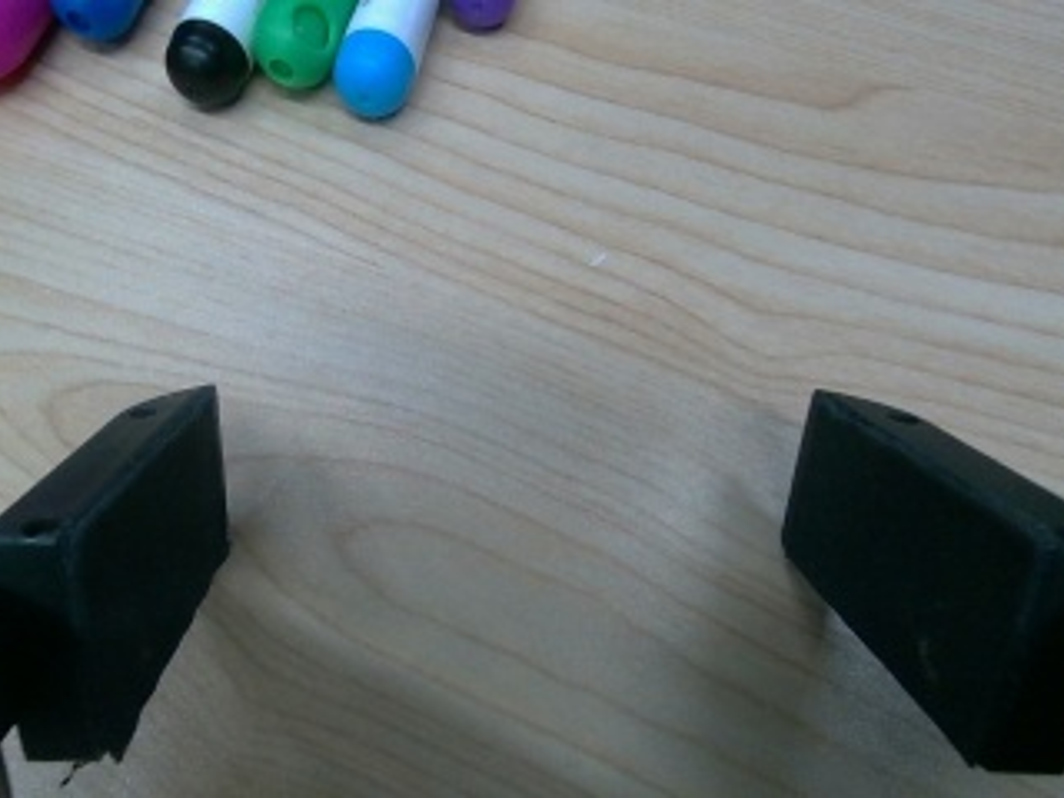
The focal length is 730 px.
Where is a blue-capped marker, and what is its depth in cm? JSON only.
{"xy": [397, 41], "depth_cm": 13.2}
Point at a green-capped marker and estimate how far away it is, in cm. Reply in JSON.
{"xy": [290, 51], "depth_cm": 13.4}
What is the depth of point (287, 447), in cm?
11.0
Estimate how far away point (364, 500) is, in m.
0.106
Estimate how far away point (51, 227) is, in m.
0.130
